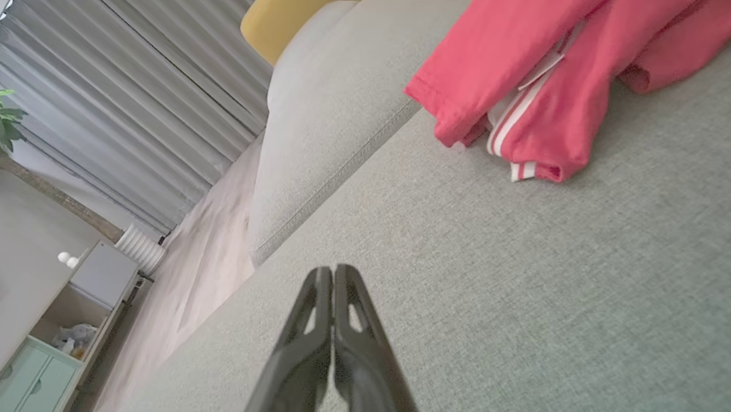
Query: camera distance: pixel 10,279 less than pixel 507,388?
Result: No.
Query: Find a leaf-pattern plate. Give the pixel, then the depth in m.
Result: I can't spot any leaf-pattern plate.
